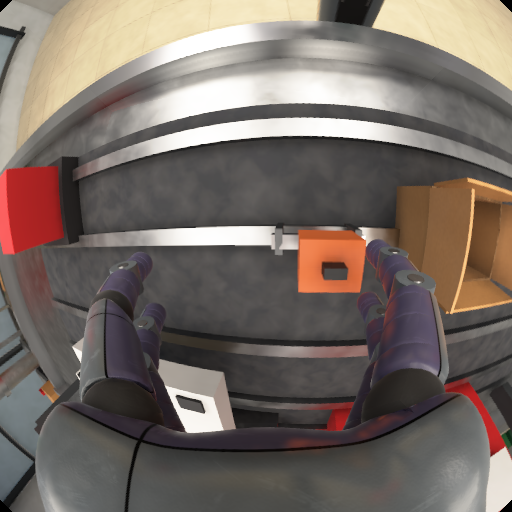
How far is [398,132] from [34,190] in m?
0.72

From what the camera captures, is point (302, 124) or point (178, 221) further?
point (178, 221)

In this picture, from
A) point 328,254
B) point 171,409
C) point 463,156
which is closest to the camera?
point 171,409

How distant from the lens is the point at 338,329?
1.245 feet

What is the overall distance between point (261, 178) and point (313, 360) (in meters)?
0.38

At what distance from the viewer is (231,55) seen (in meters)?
0.25

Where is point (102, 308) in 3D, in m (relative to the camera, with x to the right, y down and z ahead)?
(-0.060, 0.021, 0.066)

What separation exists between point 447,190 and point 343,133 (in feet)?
0.58

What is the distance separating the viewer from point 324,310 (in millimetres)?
373

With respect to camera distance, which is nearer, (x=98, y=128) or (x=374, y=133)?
(x=374, y=133)

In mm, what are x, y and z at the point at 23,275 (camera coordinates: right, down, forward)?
(-1205, 101, 622)

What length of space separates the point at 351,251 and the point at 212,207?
0.25 metres

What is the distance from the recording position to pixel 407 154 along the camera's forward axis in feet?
0.88

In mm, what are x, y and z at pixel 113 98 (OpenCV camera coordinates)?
(-322, -356, 310)

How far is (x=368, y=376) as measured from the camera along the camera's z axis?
8.3 centimetres

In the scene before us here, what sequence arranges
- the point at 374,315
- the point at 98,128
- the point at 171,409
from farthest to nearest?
the point at 98,128 > the point at 374,315 > the point at 171,409

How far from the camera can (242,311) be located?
15.79 inches

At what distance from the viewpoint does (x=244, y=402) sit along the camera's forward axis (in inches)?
18.20

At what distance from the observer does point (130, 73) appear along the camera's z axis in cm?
25.4

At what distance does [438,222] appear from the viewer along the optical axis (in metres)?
0.18

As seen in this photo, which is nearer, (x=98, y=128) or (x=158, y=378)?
(x=158, y=378)

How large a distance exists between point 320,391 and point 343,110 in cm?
59.6
